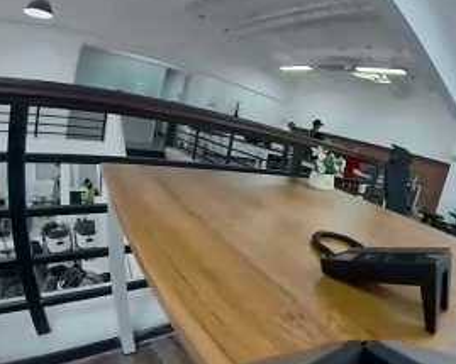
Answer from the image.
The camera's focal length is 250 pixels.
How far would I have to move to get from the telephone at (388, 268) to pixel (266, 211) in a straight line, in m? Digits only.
0.41
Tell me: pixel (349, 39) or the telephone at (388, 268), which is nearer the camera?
telephone at (388, 268)
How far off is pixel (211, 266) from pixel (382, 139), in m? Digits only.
5.80
